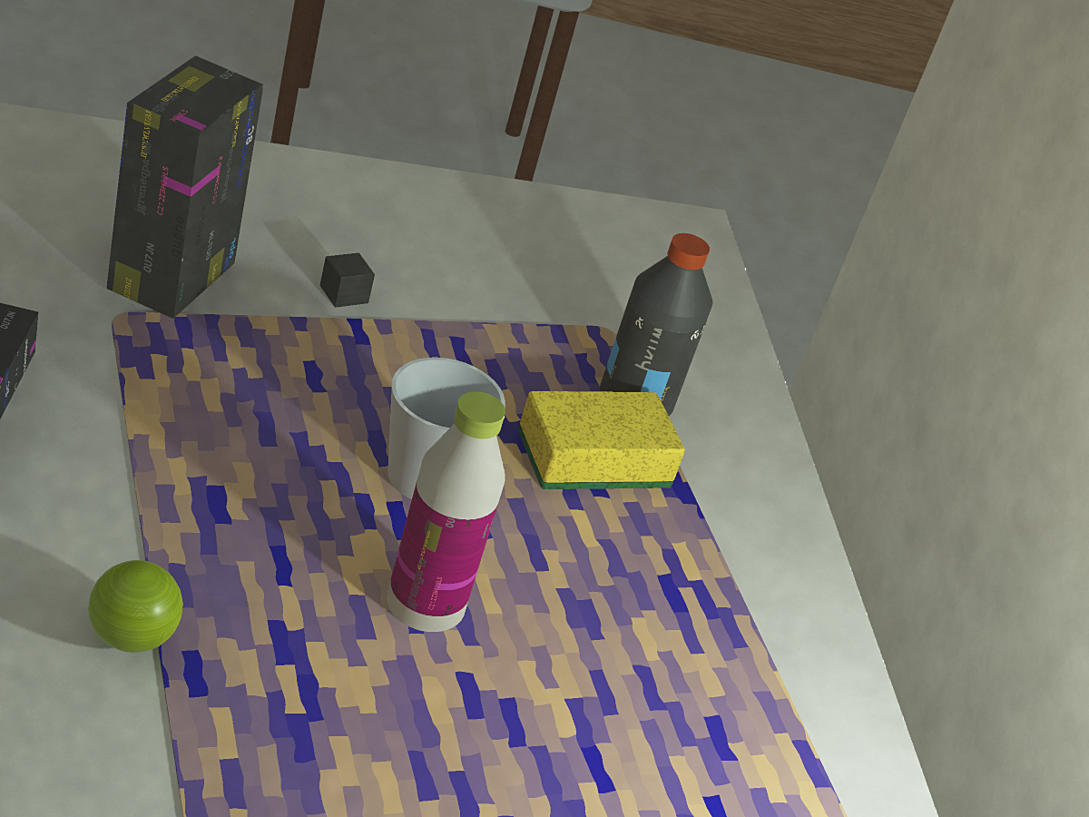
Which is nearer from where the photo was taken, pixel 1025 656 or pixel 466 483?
pixel 466 483

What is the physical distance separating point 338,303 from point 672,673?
434 mm

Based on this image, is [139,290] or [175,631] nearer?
[175,631]

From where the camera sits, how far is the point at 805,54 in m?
3.63

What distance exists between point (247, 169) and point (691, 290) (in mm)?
360

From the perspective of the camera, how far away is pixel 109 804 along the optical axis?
1.01 metres

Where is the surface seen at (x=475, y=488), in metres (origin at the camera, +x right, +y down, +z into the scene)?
(-0.043, 0.050, 1.097)

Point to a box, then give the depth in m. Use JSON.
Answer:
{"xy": [182, 184], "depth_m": 1.290}

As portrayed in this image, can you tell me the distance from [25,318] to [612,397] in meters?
0.44

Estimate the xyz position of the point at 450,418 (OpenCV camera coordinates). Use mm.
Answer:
(-69, 8, 1294)

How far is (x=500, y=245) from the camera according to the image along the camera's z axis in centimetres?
156.0

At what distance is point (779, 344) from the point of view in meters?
2.81

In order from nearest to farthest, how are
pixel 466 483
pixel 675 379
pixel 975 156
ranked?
1. pixel 466 483
2. pixel 675 379
3. pixel 975 156

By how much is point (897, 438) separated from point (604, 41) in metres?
2.05

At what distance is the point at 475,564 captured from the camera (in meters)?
1.15

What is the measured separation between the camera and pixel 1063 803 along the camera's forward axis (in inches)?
50.35

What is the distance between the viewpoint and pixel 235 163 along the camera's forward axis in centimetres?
134.9

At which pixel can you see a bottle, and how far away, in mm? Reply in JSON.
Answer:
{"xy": [449, 518], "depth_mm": 1108}

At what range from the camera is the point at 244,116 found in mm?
1327
